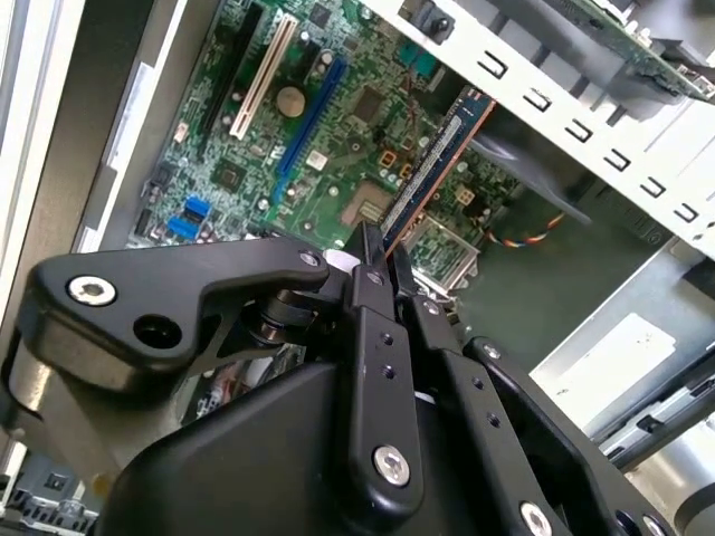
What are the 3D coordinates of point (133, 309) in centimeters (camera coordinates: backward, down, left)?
(-6.8, 0.7, 3.4)

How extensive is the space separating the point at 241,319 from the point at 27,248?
148mm

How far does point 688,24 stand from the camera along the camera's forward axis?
0.977 ft

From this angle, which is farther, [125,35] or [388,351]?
[125,35]

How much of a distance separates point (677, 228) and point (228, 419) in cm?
20.9

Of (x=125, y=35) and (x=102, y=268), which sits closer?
(x=102, y=268)

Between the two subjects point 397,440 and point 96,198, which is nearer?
point 397,440

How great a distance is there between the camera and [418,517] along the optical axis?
0.064m

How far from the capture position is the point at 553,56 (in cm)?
31.1

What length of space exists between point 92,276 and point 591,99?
0.360 m

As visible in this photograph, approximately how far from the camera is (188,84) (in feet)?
1.002

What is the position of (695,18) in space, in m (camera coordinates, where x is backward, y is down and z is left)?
(-0.297, -0.168, -0.229)

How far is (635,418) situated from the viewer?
10.61 inches

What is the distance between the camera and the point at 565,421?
0.098 metres

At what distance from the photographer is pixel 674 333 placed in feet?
0.793

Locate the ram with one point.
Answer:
[435, 168]

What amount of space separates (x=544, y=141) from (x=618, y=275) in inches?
3.64

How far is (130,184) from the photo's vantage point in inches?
11.69
